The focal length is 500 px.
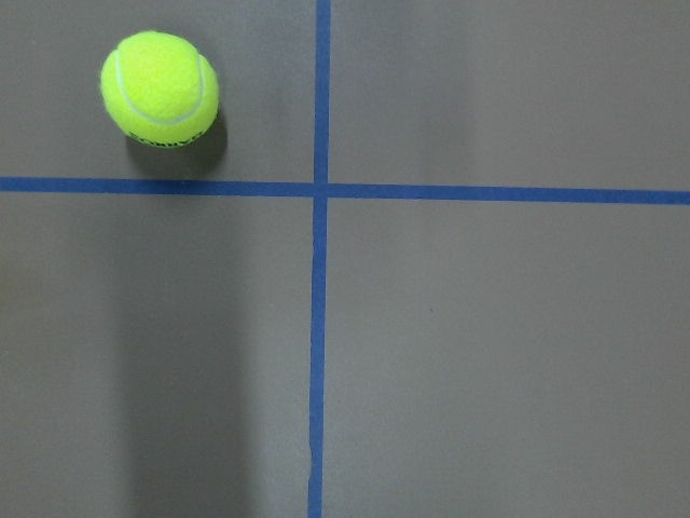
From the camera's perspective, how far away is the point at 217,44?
0.357 meters

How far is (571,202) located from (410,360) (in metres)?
0.168

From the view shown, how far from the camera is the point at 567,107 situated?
0.371 metres

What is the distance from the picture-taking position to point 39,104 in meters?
0.350

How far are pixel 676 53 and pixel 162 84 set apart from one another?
0.373 meters

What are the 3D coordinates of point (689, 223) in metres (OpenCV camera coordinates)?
(0.261, -0.025, 0.376)

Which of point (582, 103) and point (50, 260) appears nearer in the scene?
point (50, 260)

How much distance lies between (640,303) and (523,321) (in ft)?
0.300

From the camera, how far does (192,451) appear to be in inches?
13.92

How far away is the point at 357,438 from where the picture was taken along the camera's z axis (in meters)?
0.360

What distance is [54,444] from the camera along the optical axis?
0.348 meters

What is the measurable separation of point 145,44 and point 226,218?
0.121 m

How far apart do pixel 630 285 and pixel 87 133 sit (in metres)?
0.411

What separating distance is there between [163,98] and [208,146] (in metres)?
0.065

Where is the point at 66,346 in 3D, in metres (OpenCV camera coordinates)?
(-0.196, 0.063, 0.350)

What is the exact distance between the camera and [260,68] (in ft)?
1.177

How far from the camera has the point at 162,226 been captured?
354 mm

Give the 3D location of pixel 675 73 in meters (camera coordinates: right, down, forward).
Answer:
(0.251, -0.139, 0.376)

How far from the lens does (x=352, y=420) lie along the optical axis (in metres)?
0.360
